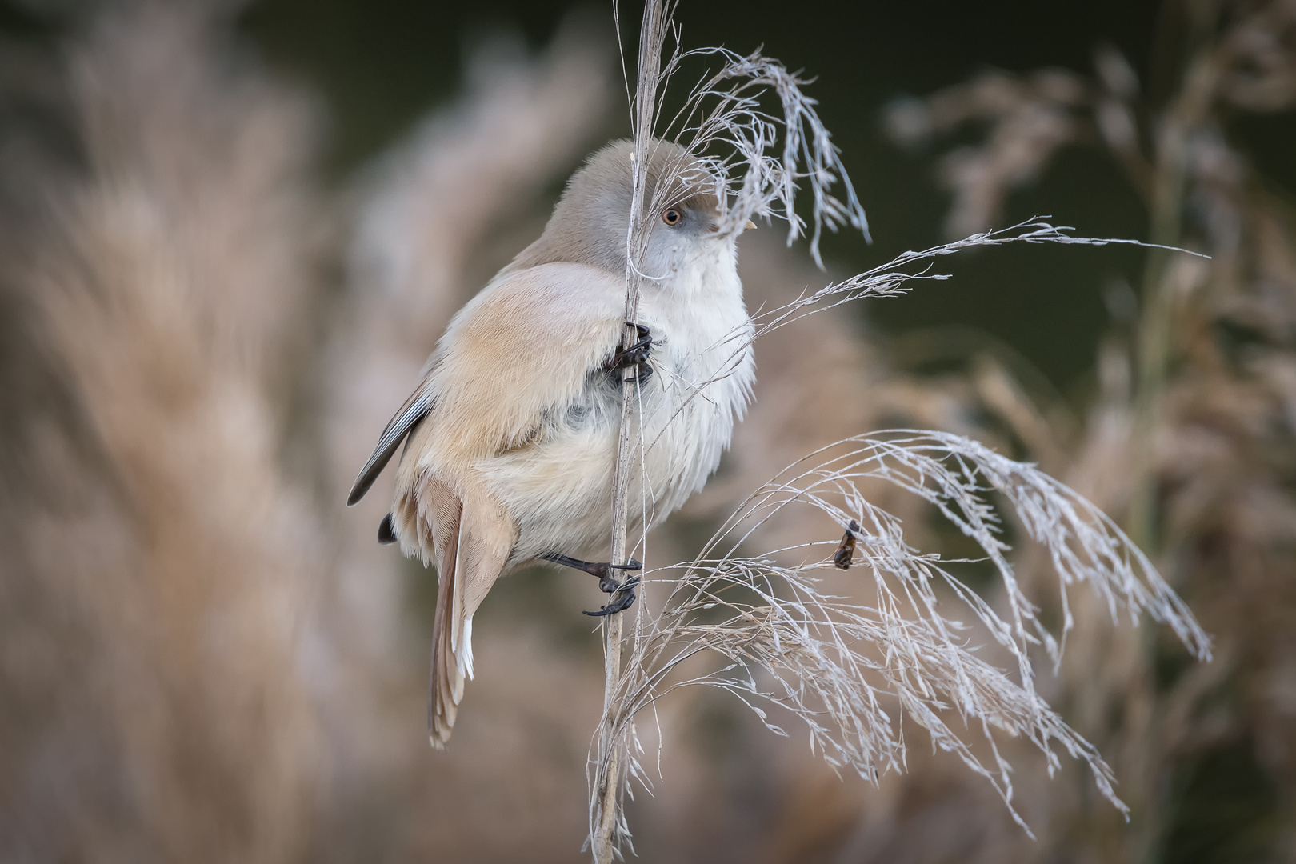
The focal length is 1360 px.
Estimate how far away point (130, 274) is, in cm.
37.7
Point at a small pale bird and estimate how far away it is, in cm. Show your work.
Pixel: (566, 401)
Endpoints: (430, 738), (700, 173)
Apparent size = sqrt((700 - 430)^2 + (738 - 173)^2) = 626 px
Actual size: about 12.4 cm
Distance = focal length * actual size / apparent size = 1360 * 12.4 / 626 = 26.9 cm
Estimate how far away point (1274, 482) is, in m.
0.38
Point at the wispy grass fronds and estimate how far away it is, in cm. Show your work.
Pixel: (901, 617)
Endpoints: (637, 638), (1166, 586)
Apparent size = sqrt((1166 - 637)^2 + (638 - 586)^2) = 532 px
Actual size: about 9.0 cm
Distance = focal length * actual size / apparent size = 1360 * 9.0 / 532 = 23.0 cm
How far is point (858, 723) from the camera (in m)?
0.22
